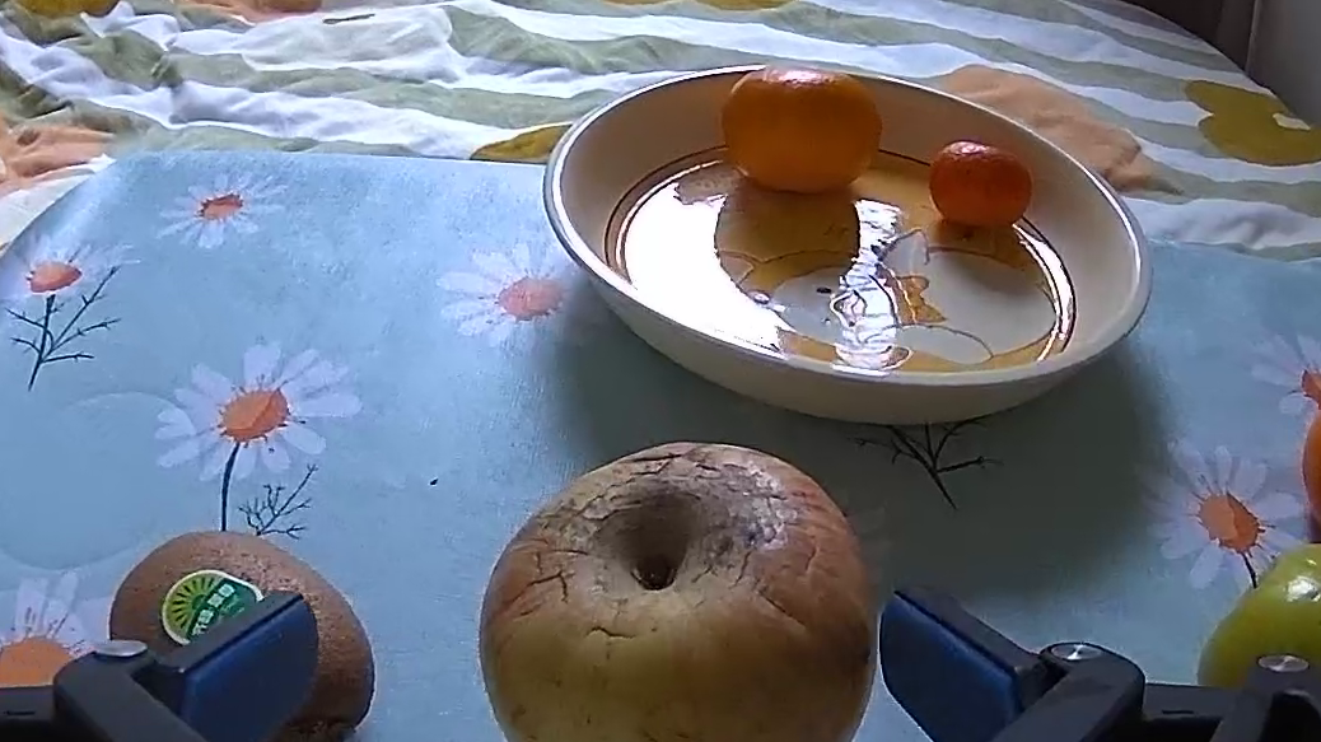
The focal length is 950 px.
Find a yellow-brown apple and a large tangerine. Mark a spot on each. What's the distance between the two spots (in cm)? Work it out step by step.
Yellow-brown apple: pixel (681, 635), depth ≈ 13.9 cm
Large tangerine: pixel (802, 129), depth ≈ 31.8 cm
Gap across the image ≈ 14.0 cm
Depth gap = 31.8 - 13.9 = 17.9 cm
Total distance = √(gap across the image² + depth gap²) = √(14.0² + 17.9²) = 22.7 cm
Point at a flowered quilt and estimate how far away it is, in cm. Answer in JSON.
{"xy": [388, 26], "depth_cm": 97.3}
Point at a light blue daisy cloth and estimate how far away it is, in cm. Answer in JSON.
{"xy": [312, 318], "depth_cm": 30.2}
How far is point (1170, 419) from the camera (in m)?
0.263
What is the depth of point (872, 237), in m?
0.326
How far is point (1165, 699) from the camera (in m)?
0.086
